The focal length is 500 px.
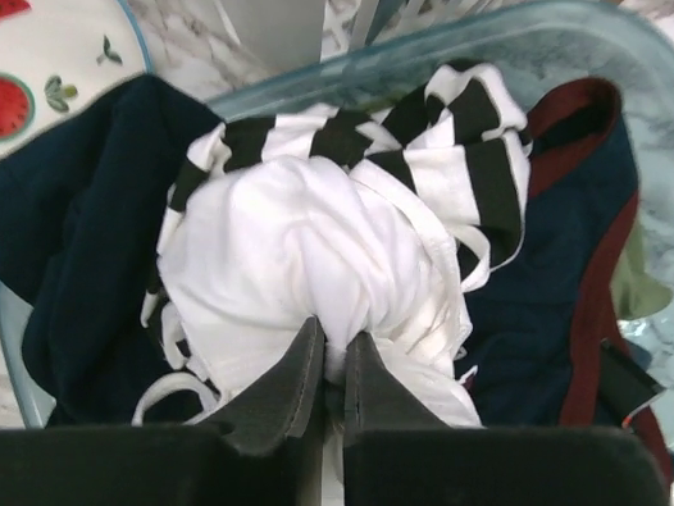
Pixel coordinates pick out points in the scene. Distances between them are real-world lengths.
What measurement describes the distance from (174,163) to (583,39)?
211 mm

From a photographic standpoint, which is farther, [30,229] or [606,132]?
[606,132]

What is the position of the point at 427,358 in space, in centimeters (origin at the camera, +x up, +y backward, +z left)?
(-3.3, -15.3, -2.8)

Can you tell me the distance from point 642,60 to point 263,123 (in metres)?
0.201

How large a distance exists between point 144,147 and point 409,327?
0.133m

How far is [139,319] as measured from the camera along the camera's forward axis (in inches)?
8.88

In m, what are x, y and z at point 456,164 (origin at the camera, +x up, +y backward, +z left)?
(0.031, -0.174, -0.042)

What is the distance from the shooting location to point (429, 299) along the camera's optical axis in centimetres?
15.6

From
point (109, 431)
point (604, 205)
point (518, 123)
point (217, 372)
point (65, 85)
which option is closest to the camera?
point (109, 431)

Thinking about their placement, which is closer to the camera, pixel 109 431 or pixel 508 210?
pixel 109 431

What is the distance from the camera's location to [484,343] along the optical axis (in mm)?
247

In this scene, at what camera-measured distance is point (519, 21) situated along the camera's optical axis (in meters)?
0.250

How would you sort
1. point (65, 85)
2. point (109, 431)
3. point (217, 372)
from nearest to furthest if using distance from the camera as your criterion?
point (109, 431) < point (217, 372) < point (65, 85)

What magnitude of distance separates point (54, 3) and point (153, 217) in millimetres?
179

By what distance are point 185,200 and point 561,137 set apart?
186 millimetres

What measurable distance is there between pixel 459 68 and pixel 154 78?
0.420ft

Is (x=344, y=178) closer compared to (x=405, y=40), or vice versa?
(x=344, y=178)

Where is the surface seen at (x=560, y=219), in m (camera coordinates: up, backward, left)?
(0.018, -0.262, -0.120)

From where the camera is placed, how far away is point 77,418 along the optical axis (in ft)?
0.694

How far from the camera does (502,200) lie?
172mm

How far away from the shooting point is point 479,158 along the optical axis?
0.174 metres

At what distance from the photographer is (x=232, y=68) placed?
317 millimetres

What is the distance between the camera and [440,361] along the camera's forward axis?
0.503 ft
